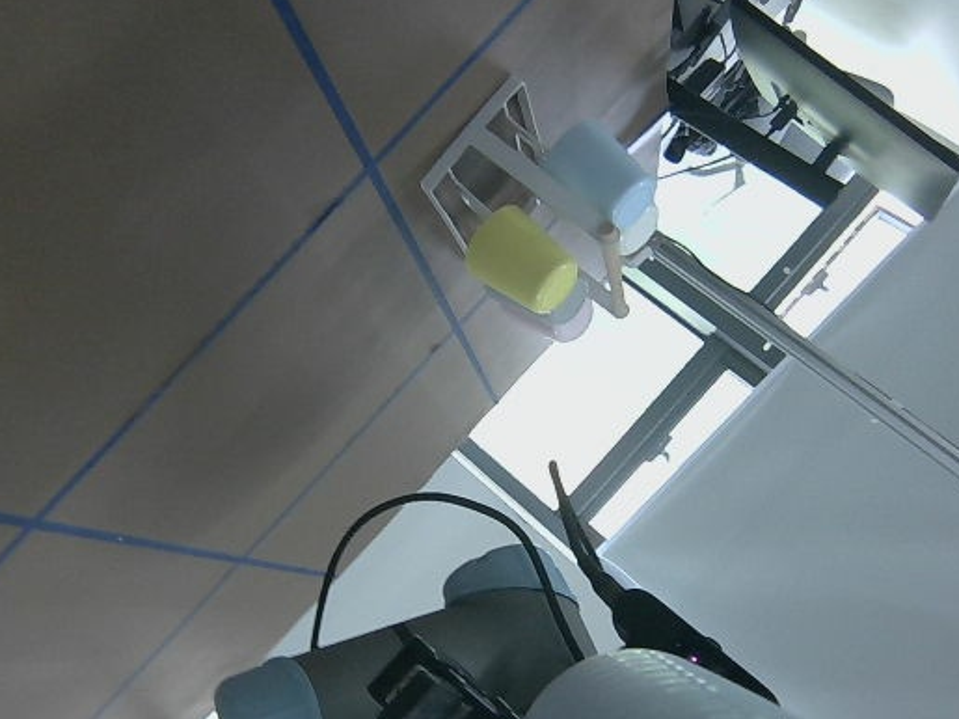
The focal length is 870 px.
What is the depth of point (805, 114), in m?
1.17
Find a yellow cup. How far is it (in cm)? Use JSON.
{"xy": [513, 257], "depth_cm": 76.6}
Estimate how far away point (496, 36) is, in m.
0.72
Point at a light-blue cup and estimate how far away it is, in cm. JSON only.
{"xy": [587, 161], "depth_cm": 77.1}
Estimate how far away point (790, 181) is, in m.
1.21
